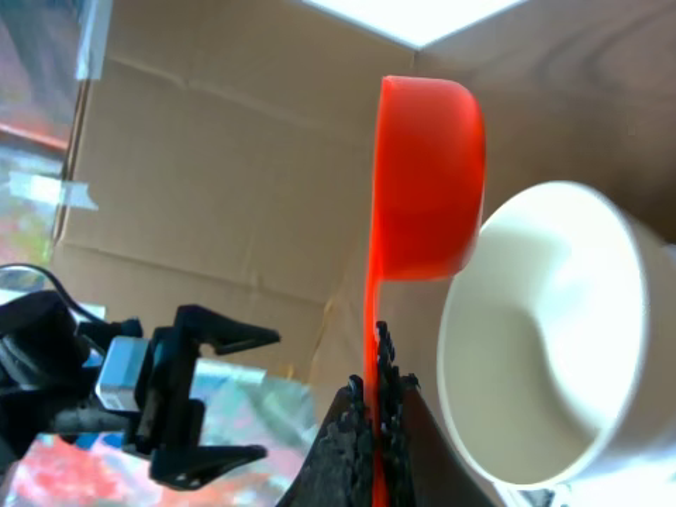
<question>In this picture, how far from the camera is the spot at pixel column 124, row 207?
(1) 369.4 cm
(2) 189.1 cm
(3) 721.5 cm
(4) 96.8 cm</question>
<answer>4</answer>
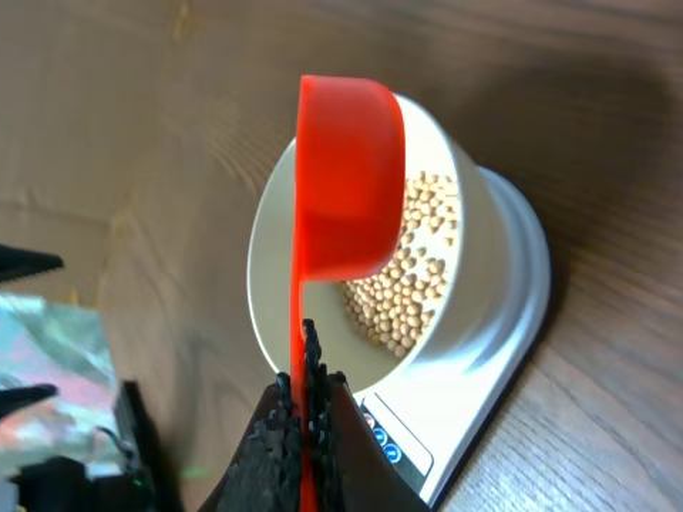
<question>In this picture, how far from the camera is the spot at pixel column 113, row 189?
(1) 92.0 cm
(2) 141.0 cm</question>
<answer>1</answer>
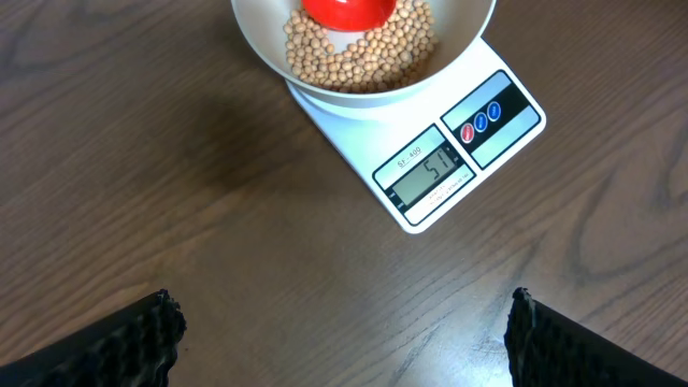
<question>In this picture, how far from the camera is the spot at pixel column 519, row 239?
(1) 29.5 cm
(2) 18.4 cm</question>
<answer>1</answer>
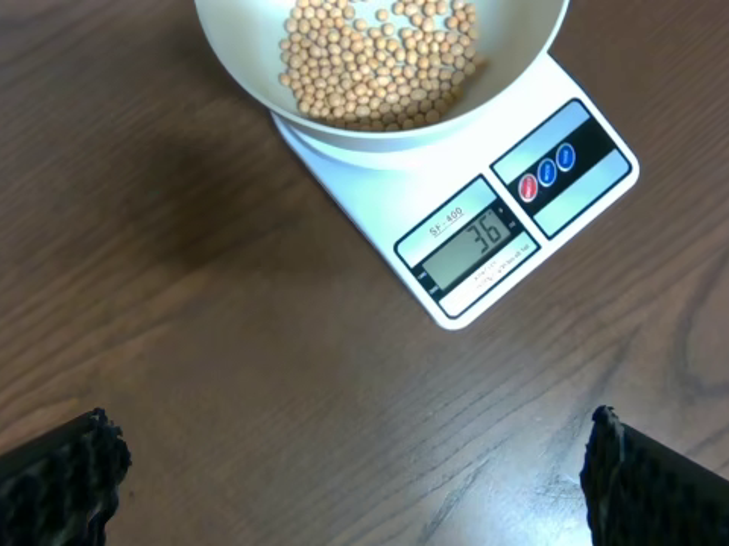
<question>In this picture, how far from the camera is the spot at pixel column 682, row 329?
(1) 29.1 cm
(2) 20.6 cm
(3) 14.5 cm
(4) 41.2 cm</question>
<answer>1</answer>
